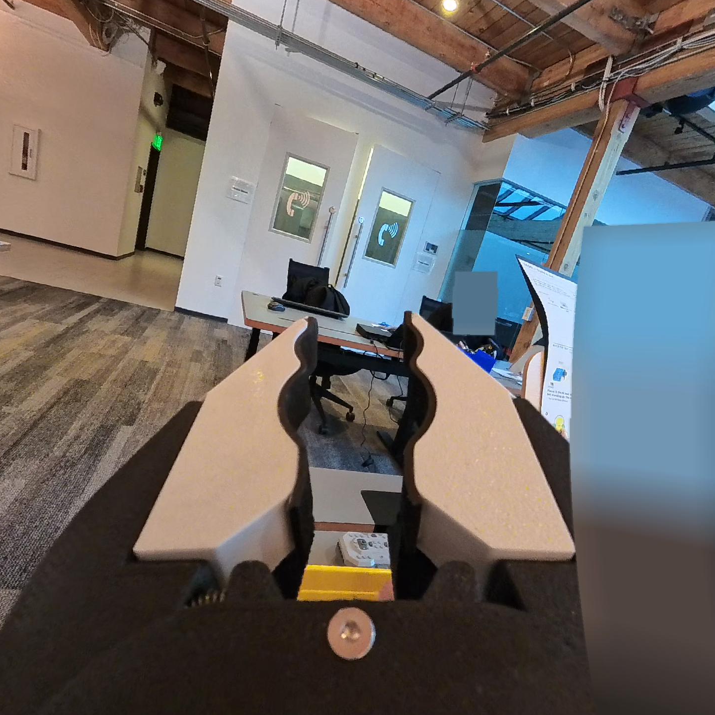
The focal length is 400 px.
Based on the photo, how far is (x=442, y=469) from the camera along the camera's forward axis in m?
0.077

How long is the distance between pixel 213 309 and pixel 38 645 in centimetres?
479.9

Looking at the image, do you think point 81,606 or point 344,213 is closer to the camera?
point 81,606

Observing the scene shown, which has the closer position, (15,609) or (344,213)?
(15,609)

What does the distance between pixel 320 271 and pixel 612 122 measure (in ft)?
8.646

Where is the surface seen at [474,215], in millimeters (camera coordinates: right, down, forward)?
(1442, -1775, 4918)

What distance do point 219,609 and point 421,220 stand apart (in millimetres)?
5205

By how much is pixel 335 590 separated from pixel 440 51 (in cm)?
470.1

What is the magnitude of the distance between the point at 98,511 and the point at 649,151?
6.390 metres

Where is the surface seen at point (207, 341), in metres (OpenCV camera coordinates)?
(-1.423, -0.168, 3.819)

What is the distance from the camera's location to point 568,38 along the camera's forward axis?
345.7cm

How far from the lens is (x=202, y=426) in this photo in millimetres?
88

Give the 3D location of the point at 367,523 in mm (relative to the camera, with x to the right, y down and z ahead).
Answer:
(17, 271, 661)

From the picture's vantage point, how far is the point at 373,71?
425.8cm

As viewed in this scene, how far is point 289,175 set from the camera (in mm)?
4310

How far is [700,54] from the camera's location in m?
2.574

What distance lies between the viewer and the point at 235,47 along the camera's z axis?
384.6cm

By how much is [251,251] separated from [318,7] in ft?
8.126

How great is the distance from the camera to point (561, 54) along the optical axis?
369.7 cm

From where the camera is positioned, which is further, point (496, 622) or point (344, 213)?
point (344, 213)

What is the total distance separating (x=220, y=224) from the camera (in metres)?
4.310
